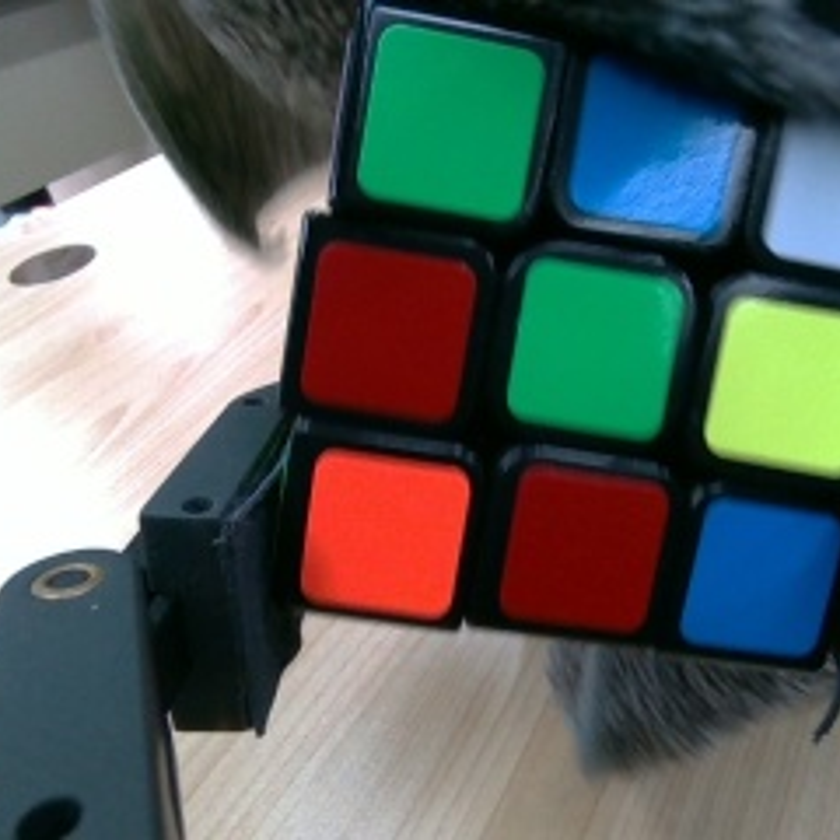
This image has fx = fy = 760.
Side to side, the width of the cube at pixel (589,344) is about 16 millimetres.
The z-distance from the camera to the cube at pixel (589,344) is 77 millimetres.
